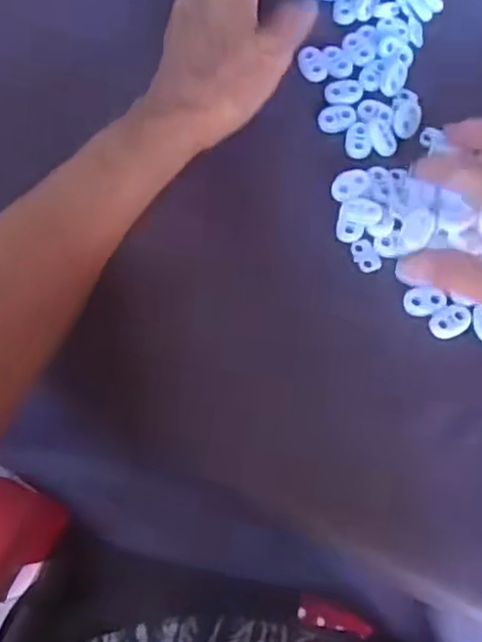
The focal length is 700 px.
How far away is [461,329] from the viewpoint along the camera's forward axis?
369mm

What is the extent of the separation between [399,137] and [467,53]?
0.079 metres

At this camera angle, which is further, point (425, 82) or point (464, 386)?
point (425, 82)

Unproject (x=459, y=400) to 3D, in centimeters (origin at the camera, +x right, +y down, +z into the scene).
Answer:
(11.1, 4.0, 35.9)

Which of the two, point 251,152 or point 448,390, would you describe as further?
point 251,152

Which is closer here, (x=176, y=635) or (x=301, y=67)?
(x=176, y=635)

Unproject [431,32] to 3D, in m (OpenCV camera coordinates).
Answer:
(0.117, -0.178, 0.433)

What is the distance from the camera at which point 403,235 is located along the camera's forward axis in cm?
37.6

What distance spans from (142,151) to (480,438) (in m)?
0.222

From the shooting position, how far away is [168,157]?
35.6 cm

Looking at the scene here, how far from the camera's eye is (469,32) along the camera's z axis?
1.431ft

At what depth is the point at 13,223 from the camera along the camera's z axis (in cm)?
31.0

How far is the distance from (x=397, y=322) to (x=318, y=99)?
0.145 m

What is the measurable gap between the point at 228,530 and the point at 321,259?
6.37 inches

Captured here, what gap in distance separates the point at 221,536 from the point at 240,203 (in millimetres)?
192

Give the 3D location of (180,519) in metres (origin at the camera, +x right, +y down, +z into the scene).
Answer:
(-0.035, 0.113, 0.397)

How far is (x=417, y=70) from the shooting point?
1.392 ft

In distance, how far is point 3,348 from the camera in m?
0.292

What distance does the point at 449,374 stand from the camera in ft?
1.189

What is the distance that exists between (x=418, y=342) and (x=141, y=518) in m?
0.183

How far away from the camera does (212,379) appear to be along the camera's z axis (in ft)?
1.296
